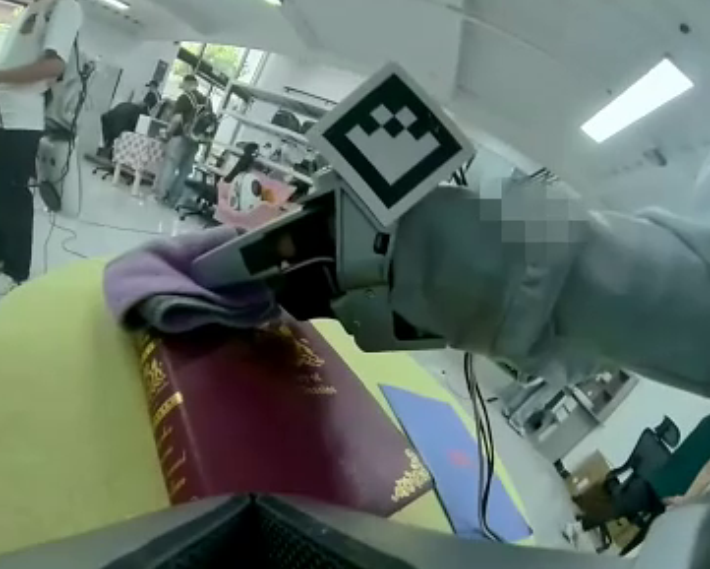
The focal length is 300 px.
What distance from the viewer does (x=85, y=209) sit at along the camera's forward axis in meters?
2.091

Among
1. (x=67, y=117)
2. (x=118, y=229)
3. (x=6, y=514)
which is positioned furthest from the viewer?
(x=118, y=229)

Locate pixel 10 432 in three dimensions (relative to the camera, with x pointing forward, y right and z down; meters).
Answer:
(0.068, -0.165, 0.067)

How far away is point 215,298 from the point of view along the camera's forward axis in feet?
0.640

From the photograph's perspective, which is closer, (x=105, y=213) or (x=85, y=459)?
(x=85, y=459)

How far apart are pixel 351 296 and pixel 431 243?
0.060 metres

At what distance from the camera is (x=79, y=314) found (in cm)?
17.0

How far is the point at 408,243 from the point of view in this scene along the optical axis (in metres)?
0.192

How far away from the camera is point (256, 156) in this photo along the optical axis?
12.049ft

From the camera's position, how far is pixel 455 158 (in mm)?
166

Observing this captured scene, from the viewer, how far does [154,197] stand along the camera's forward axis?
11.401 feet

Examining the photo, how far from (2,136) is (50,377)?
136.4 centimetres

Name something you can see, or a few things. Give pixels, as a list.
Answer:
- book (270, 412)

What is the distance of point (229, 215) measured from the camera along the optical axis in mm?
3073

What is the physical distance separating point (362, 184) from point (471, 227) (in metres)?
0.073

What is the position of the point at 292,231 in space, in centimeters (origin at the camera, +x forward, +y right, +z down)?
(18.5, -3.7, -3.4)

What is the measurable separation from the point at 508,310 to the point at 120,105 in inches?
198.76

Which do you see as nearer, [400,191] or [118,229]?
[400,191]
